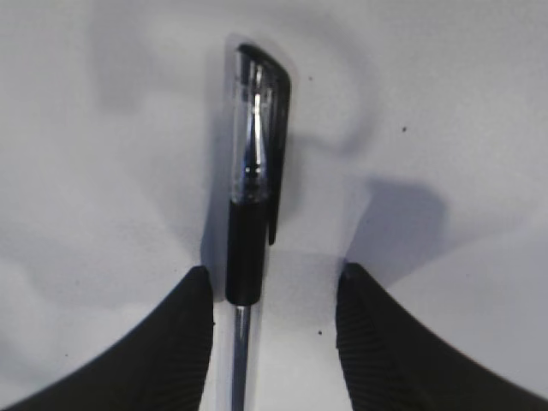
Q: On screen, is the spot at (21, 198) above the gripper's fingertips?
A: yes
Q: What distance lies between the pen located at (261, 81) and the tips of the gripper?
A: 2.2 inches
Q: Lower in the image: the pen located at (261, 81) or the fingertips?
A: the fingertips
